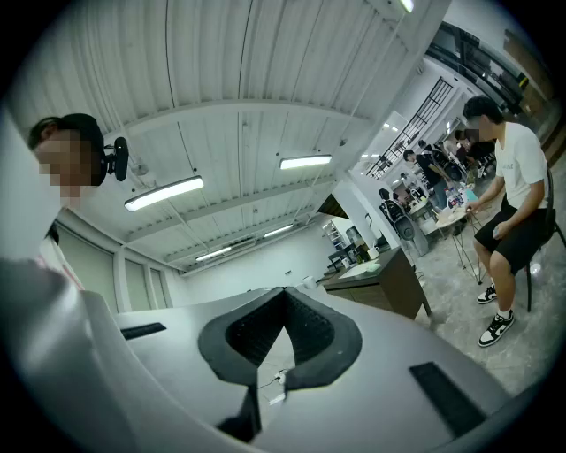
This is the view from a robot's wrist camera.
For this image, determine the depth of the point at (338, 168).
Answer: Around 136.6 in.
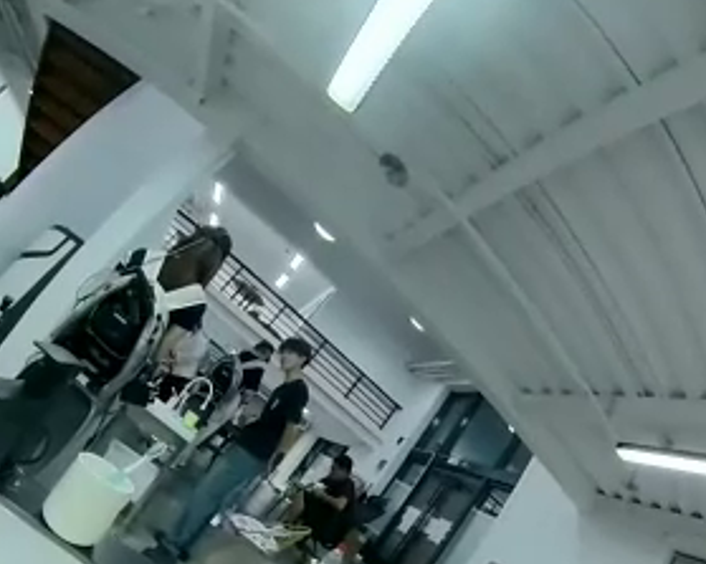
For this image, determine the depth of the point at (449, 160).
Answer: Around 88.9 in.
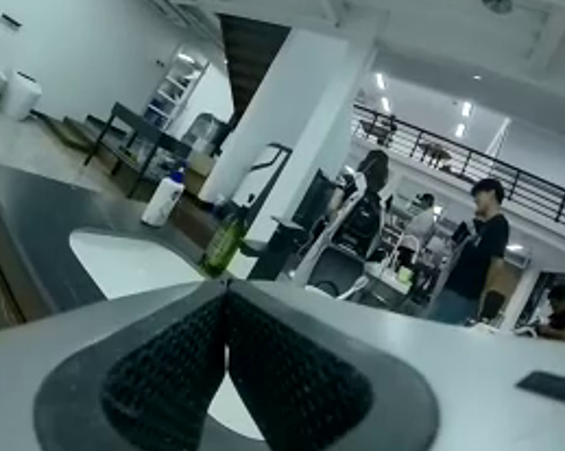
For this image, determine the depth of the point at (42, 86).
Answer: Around 132.4 in.
